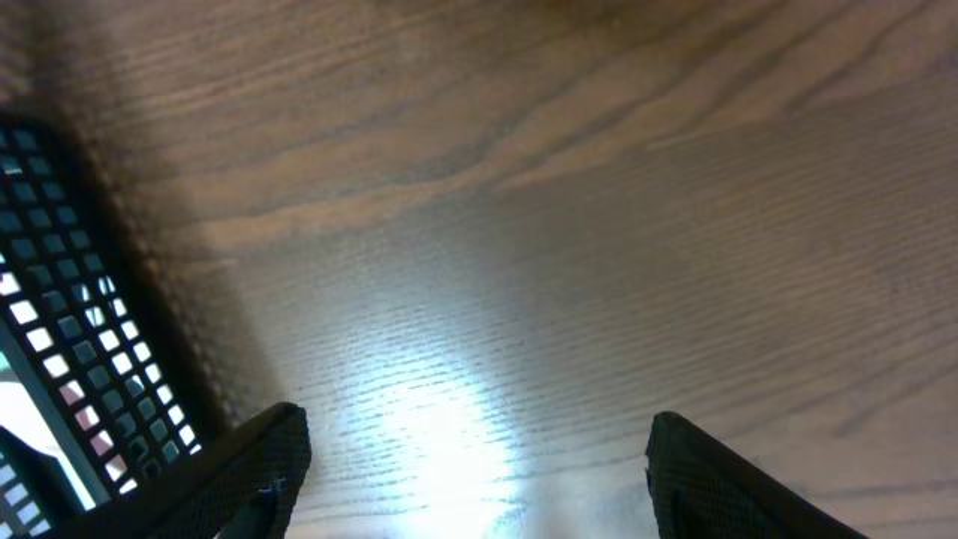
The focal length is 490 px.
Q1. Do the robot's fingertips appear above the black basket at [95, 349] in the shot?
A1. No.

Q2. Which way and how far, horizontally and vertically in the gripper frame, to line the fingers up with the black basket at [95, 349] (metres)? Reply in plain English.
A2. The alignment correction needed for the black basket at [95, 349] in the end effector's frame is 0.171 m left and 0.052 m down.

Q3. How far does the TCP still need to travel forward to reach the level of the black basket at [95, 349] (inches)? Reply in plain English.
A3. Ignoring sideways offset, the black basket at [95, 349] is ahead of the fingertips along the gripper's pointing direction by 4.3 in.

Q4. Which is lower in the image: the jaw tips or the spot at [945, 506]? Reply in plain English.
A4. The spot at [945, 506] is lower in the image.

